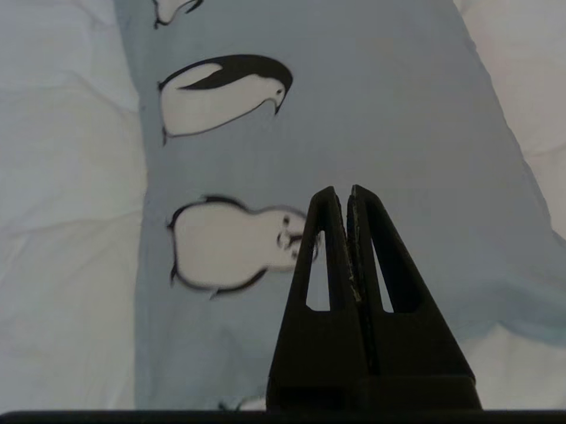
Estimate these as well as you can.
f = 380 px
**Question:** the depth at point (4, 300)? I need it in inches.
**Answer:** I'd estimate 16.0 inches.

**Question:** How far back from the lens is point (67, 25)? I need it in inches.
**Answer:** It's roughly 20.2 inches from the lens.

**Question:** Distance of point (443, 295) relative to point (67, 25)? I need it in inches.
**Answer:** Close to 21.7 inches.

